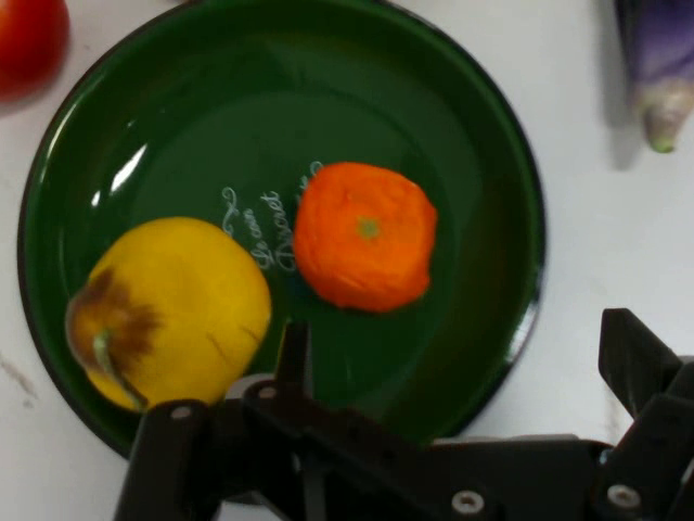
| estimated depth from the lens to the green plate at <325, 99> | 0.309 m. |
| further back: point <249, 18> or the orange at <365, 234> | Point <249, 18>. |
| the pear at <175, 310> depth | 0.233 m. |
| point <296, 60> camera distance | 0.309 m. |
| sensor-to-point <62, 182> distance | 0.288 m. |
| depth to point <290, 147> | 0.306 m. |
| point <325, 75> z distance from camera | 0.309 m. |
